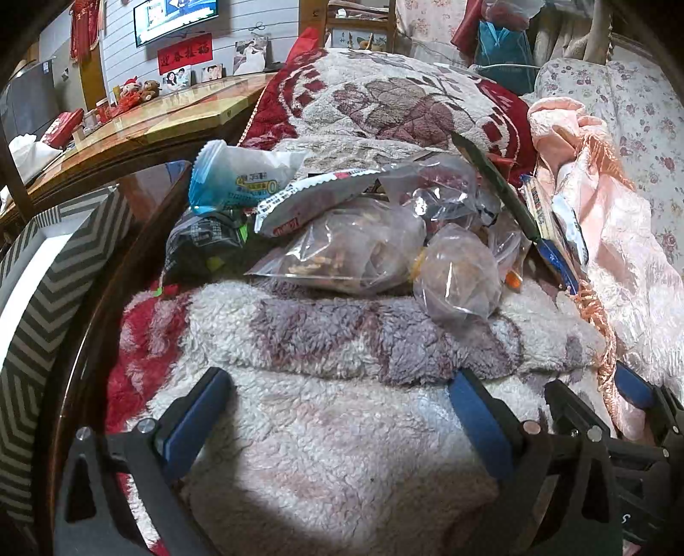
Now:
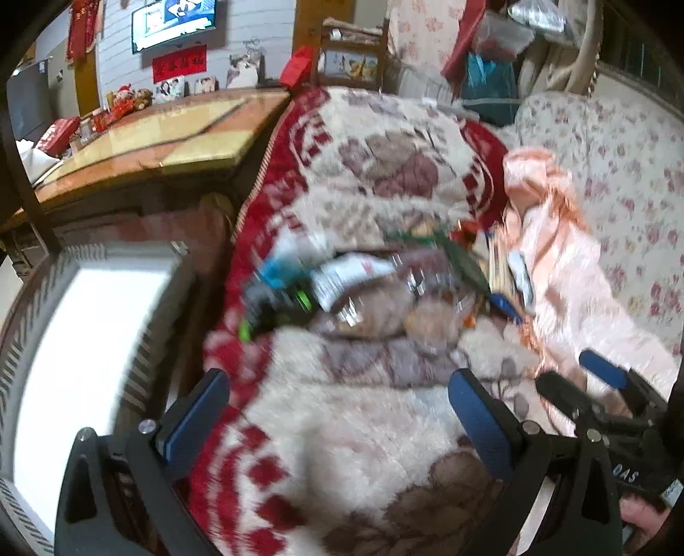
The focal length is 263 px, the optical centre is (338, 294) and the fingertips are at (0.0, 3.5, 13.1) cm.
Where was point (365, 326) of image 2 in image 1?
[334, 267]
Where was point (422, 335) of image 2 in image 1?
[441, 286]
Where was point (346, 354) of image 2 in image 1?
[299, 319]
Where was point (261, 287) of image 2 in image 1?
[188, 220]
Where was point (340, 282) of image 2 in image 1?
[291, 193]
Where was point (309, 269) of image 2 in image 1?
[261, 192]
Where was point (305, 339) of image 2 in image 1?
[239, 294]
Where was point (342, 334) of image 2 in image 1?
[294, 281]
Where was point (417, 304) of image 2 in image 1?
[430, 240]
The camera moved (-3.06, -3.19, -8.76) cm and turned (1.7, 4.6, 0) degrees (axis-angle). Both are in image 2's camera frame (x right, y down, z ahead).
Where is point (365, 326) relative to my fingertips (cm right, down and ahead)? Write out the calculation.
Match in image 1: (334, 267)
Lens distortion: small
Corrected for the turn = (334, 267) rotated by (-1.7, -4.6, 0) degrees = (313, 275)
Disparity in x = 313 - 365 = -52 px
Pixels from centre = 313 - 338 = -25 px
Depth = (focal length * move right - pixels from centre * move ahead) / disparity = (263 * (-3.06) - (-25) * (-8.76)) / (-52) = (-804.78 - 219) / (-52) = -1023.78 / (-52) = 19.7 cm
Right of the camera = (x - centre x) * depth / focal length = (365 - 338) * 19.7 / 263 = 2.0 cm
Down from the camera = (y - centre y) * depth / focal length = (326 - 294) * 19.7 / 263 = 2.4 cm
Offset = (right, down, depth) - fingertips = (2.0, 2.4, 19.7) - (0.0, 3.5, 13.1) = (2.0, -1.1, 6.6) cm
Between the fingers? no
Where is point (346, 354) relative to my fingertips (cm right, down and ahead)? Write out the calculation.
Match in image 1: (299, 319)
Lens distortion: small
Corrected for the turn = (299, 319) rotated by (-1.7, -4.6, 0) degrees = (277, 327)
Disparity in x = 277 - 346 = -69 px
Pixels from centre = 277 - 338 = -61 px
Depth = (focal length * move right - pixels from centre * move ahead) / disparity = (263 * (-3.06) - (-61) * (-8.76)) / (-69) = (-804.78 - 534.36) / (-69) = -1339.14 / (-69) = 19.4 cm
Right of the camera = (x - centre x) * depth / focal length = (346 - 338) * 19.4 / 263 = 0.6 cm
Down from the camera = (y - centre y) * depth / focal length = (354 - 294) * 19.4 / 263 = 4.4 cm
Offset = (right, down, depth) - fingertips = (0.6, 4.4, 19.4) - (0.0, 3.5, 13.1) = (0.6, 0.9, 6.3) cm
Between the fingers? no
